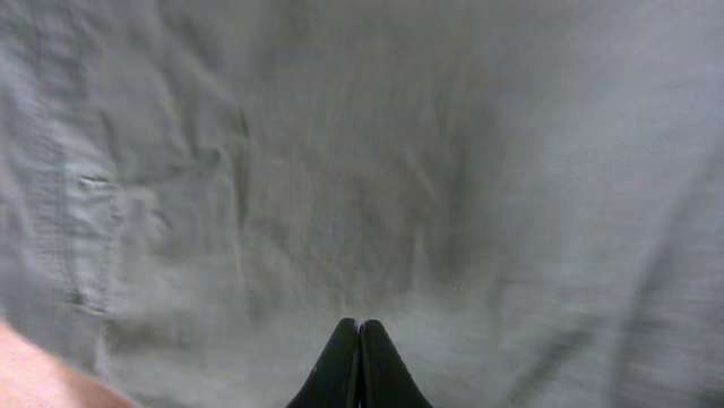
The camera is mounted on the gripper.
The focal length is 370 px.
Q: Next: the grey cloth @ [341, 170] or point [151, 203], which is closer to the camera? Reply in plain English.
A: The nearer one is the grey cloth @ [341, 170].
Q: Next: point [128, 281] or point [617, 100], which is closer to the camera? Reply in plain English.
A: The nearer one is point [617, 100].
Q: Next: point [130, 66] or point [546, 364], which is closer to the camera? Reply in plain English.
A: The nearer one is point [546, 364].
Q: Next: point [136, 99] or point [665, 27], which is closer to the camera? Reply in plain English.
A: The nearer one is point [665, 27].
